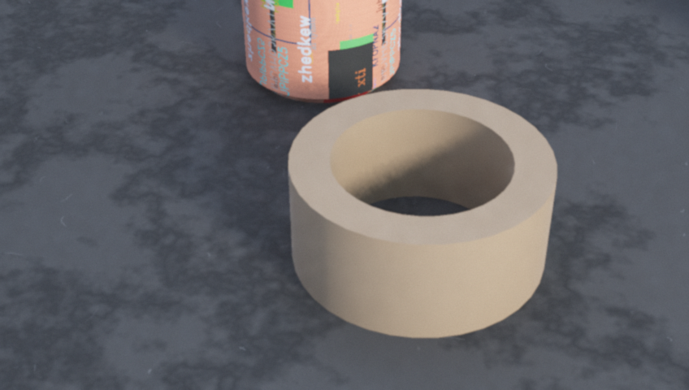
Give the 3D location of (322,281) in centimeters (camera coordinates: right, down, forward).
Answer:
(-0.9, 3.5, 42.6)

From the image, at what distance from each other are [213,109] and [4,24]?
16.4 centimetres

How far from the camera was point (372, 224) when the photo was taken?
1.315 ft

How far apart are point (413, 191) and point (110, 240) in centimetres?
14.0

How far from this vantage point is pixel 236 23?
631mm

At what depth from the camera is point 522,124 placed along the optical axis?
455 millimetres

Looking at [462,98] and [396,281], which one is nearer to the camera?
[396,281]

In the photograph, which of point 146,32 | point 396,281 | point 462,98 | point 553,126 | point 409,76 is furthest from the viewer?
point 146,32

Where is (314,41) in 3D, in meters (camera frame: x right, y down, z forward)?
(-0.015, -0.077, 0.531)

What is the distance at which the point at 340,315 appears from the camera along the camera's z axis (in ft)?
1.406

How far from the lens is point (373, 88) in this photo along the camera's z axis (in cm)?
55.8

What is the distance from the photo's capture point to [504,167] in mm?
451

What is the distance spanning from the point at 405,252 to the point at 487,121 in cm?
9.1

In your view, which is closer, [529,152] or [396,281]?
[396,281]

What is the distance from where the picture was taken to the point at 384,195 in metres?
0.490

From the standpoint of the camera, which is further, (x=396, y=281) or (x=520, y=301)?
(x=520, y=301)

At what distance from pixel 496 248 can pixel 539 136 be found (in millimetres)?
70

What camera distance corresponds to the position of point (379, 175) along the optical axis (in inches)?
19.00

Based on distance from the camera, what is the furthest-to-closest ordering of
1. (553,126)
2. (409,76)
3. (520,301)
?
(409,76)
(553,126)
(520,301)

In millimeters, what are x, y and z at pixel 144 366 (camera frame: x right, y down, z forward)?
(-77, 66, 408)

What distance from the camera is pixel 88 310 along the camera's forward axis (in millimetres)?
433

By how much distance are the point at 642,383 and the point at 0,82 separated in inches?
14.69
